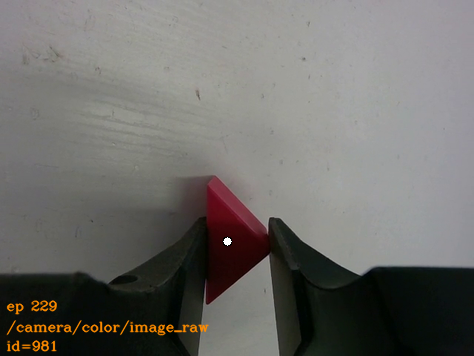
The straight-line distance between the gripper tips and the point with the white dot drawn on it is two centimetres.
